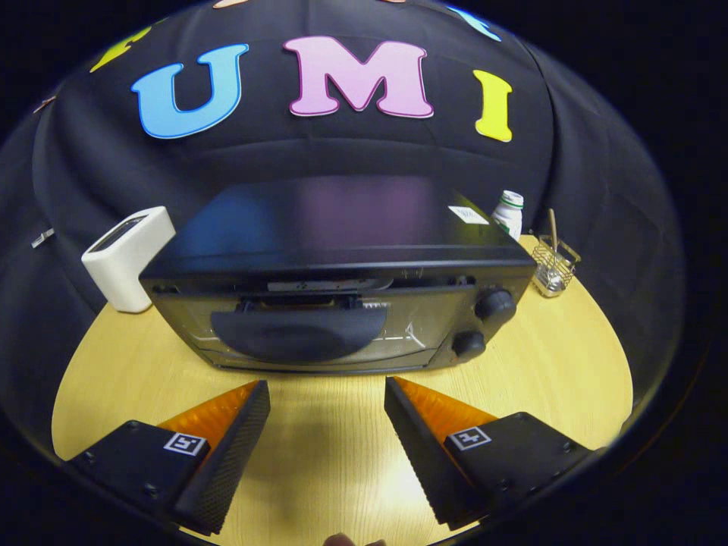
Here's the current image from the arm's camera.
[request] In terms of distance from the camera, does the spot at (512, 202) exceed the surface at (340, 421)? Yes or no?
[reply] Yes.
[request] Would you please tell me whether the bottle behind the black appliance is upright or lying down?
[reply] Standing upright
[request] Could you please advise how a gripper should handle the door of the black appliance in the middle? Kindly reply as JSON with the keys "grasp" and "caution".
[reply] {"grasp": "Hold the handle at the front and pull gently outward and down", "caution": "Avoid forcing the door, and make sure the appliance is cool first"}
[request] Measure how far the black toaster oven at (336, 281) and the spot at (512, 202) are from each other. [cm]
[reply] Around 37.8 cm.
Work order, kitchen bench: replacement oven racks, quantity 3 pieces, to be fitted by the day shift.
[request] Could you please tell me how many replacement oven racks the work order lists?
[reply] The work order lists 3 pieces.
[request] Find the distance between the surface at (140, 210) and the white boxy appliance at (127, 258). [cm]
[reply] Around 42.3 cm.
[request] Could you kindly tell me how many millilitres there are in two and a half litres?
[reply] There are 2,500 millilitres in two and a half litres.
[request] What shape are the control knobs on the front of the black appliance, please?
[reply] Round
